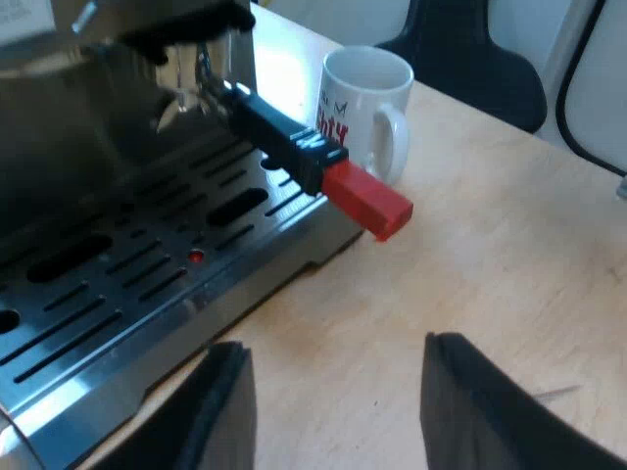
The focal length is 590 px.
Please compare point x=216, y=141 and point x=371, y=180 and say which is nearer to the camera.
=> point x=371, y=180
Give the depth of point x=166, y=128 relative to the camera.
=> 44.1 cm
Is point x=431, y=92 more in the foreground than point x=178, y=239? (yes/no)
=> no
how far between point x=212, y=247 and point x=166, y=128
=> 10.8 cm
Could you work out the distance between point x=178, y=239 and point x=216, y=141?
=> 11.6 cm
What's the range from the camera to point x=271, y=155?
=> 33.0 cm
